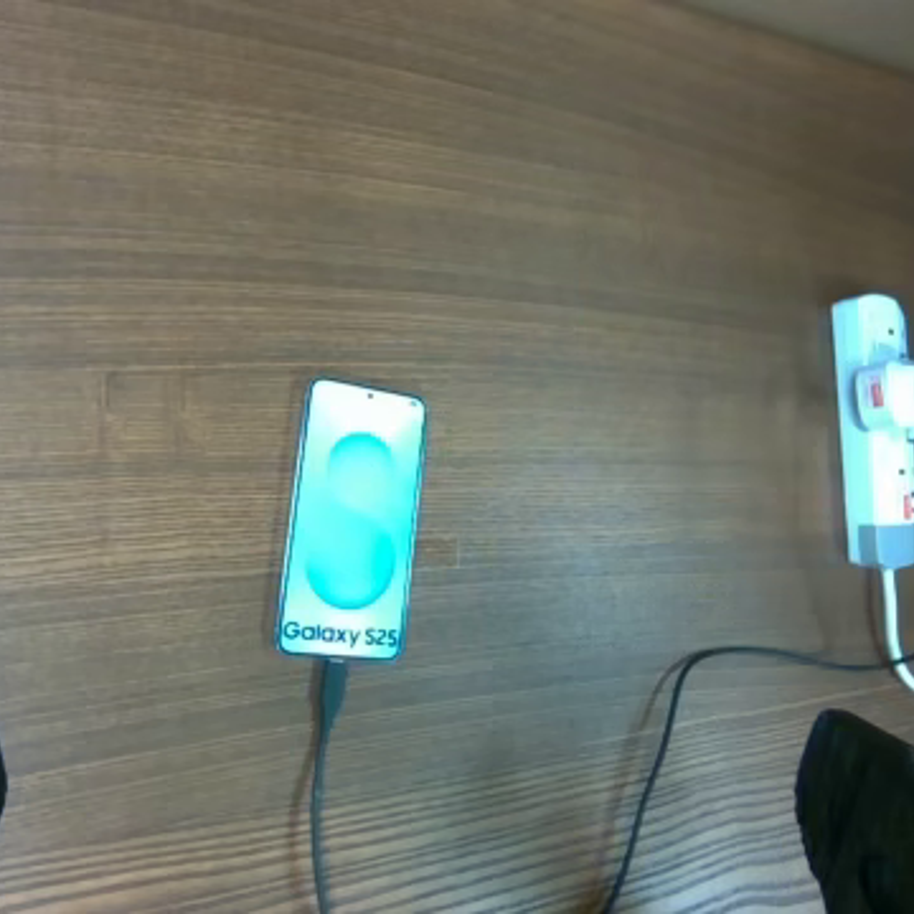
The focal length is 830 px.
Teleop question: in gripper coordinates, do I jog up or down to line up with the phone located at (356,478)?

Go down.

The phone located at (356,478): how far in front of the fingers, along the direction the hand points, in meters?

0.323m in the pointing direction.

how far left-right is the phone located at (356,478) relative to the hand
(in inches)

About 1.2in left.

